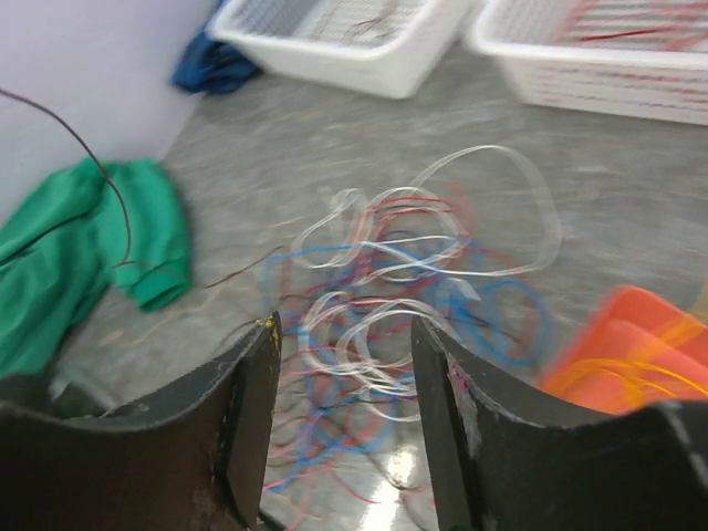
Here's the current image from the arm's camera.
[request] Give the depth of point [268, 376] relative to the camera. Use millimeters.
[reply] 119 millimeters from the camera.
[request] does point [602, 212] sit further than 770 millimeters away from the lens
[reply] nope
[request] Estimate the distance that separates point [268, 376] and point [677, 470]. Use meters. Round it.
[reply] 0.10 meters
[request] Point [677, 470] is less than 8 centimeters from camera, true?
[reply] yep
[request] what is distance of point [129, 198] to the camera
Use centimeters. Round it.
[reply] 60 centimeters, roughly.
